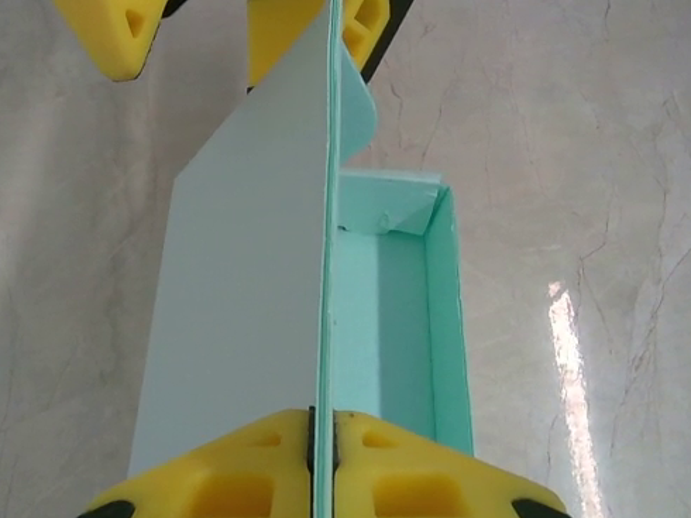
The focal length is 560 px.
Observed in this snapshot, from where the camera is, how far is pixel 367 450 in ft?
0.25

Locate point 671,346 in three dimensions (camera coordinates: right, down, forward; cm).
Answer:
(13.8, 3.7, 24.2)

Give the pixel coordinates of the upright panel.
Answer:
(255, 302)

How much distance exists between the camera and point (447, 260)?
8.94 inches

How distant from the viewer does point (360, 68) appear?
0.18m

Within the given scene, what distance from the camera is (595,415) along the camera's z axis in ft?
0.75

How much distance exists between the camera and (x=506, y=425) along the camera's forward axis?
0.731 ft

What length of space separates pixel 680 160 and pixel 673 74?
0.193 ft

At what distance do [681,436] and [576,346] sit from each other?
0.05m

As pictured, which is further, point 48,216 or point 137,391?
point 48,216

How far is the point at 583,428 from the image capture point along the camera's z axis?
0.23 m

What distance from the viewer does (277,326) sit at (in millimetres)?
114

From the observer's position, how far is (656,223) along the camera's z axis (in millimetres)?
266

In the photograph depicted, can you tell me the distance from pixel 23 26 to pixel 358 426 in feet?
1.01

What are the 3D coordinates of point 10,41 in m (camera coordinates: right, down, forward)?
(-0.179, -0.116, 0.280)

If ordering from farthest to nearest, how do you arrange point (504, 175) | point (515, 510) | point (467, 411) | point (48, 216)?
point (504, 175)
point (48, 216)
point (467, 411)
point (515, 510)

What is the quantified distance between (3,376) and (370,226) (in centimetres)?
16.0

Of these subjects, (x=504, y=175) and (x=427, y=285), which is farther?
(x=504, y=175)
